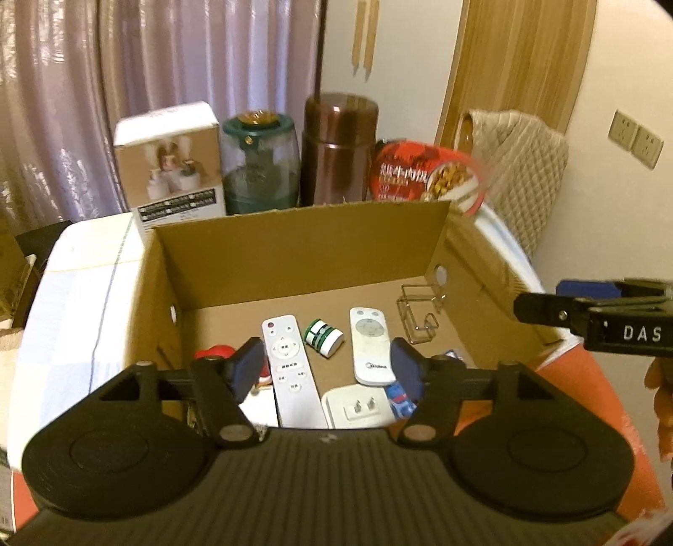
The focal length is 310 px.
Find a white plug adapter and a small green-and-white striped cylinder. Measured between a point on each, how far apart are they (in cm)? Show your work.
White plug adapter: at (357, 407), depth ≈ 26.7 cm
Small green-and-white striped cylinder: at (322, 335), depth ≈ 31.7 cm
Offset in the image plane ≈ 6.7 cm
Depth offset = 31.7 - 26.7 = 5.0 cm
Straight-line distance = √(offset in the image plane² + depth offset²) = √(6.7² + 5.0²) = 8.4 cm
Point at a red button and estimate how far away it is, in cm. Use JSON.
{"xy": [271, 325], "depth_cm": 33.9}
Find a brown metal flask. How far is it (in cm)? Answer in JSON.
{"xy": [338, 147], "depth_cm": 41.7}
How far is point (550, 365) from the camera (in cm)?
32.8
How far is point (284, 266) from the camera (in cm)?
34.4
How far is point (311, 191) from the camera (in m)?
0.473
